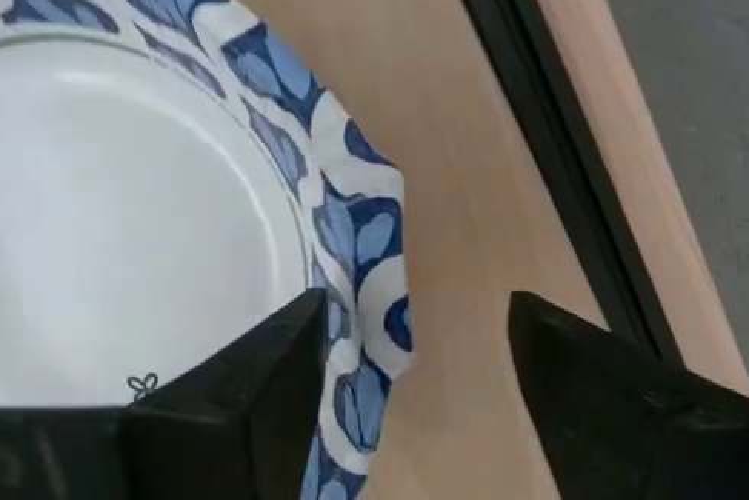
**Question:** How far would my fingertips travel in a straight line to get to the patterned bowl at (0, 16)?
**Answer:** About 13.2 cm.

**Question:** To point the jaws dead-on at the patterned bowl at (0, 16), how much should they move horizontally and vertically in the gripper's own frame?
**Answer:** Left by 10.8 cm / up by 6.2 cm.

